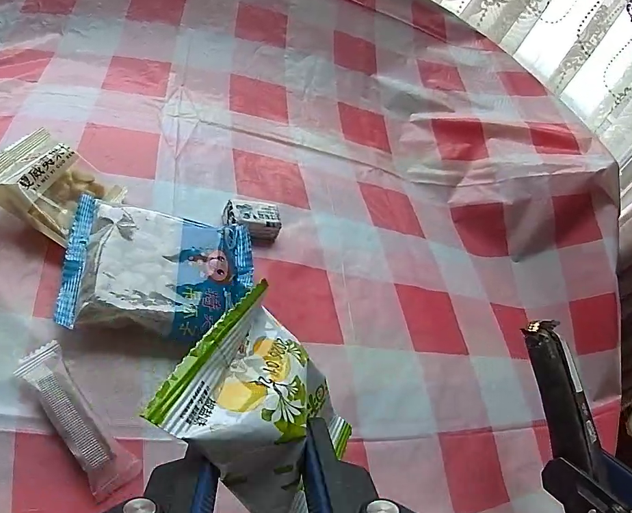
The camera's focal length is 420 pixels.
Comparing the point at (494, 257) and the point at (220, 150), the smaller distance from the camera belongs to the point at (220, 150).
Of the point at (208, 423) and the point at (244, 281), the lower depth value goes to the point at (208, 423).
The point at (86, 15) has a depth from the camera of thirty-three centimetres.
Relative to the camera, the point at (362, 94) sits at a depth of forty-four centimetres.
The z-distance from the camera to the point at (48, 169) is nineteen centimetres.
